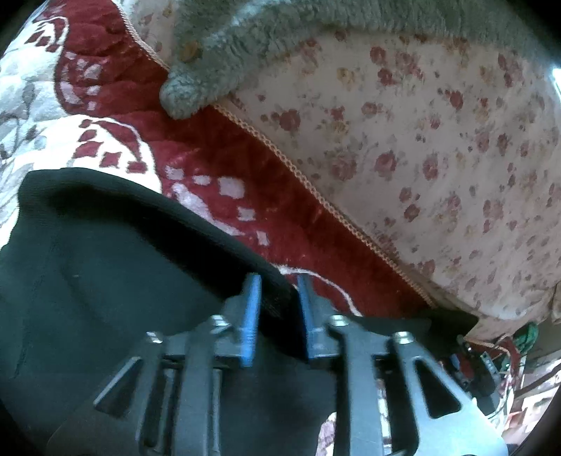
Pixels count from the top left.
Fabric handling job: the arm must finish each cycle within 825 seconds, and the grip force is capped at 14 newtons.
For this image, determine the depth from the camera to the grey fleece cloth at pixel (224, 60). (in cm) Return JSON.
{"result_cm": 15.5}
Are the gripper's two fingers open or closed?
Slightly open
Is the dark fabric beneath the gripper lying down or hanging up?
The dark fabric is lying down on top of the patterned fabric.
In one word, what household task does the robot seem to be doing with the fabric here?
Folding
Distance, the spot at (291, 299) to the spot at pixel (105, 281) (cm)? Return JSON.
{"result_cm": 11.6}
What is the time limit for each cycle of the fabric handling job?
825 seconds
